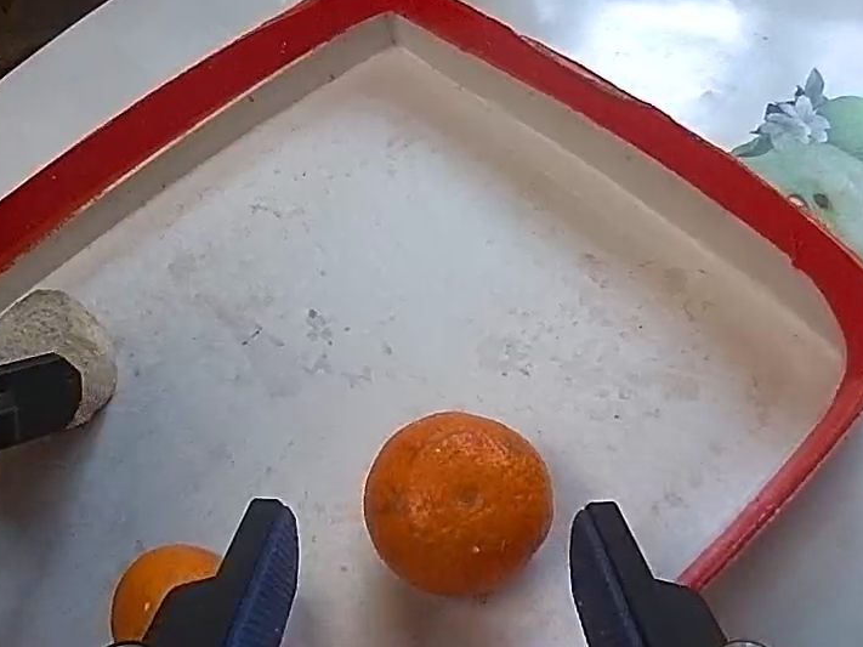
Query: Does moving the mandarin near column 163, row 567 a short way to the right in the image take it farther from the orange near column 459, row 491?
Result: No
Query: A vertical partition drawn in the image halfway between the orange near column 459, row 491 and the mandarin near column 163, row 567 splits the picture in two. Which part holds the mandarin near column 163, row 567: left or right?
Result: Left
